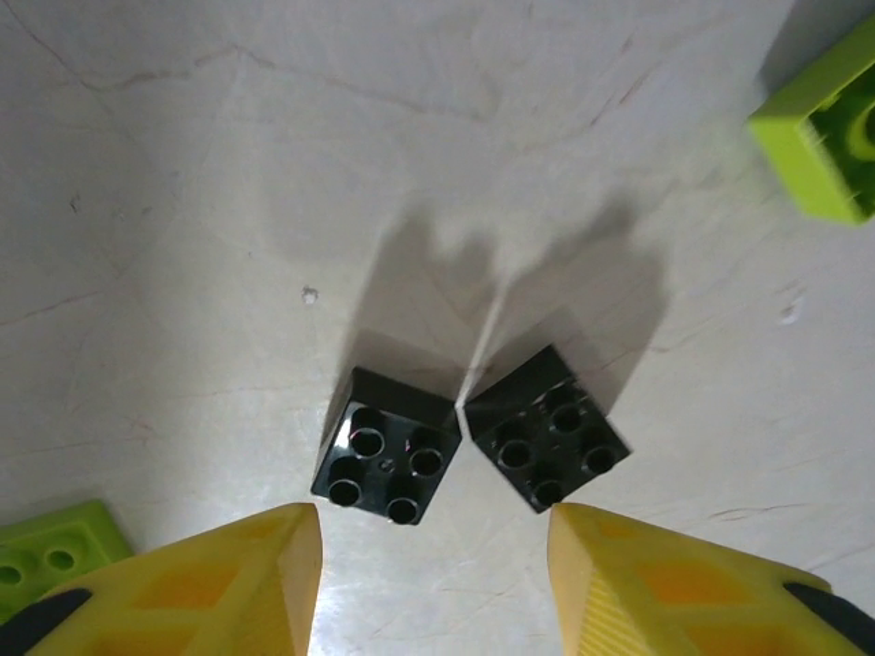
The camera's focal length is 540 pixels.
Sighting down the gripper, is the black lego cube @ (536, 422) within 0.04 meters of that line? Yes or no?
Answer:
Yes.
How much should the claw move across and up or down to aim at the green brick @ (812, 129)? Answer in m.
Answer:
0.08 right, then 0.06 up
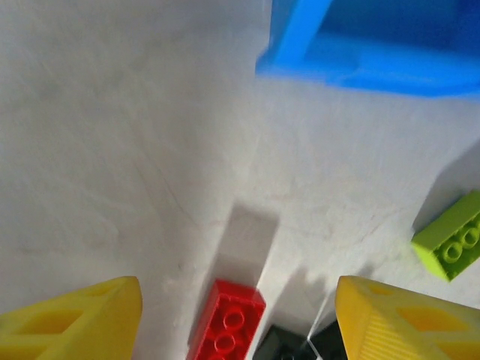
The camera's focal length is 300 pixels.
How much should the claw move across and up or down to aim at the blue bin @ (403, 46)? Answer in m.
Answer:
0.08 right, then 0.07 up
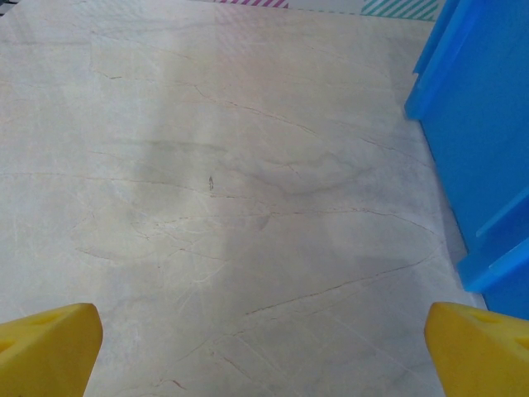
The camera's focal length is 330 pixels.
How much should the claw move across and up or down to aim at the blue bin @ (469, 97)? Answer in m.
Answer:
0.12 right, then 0.04 up
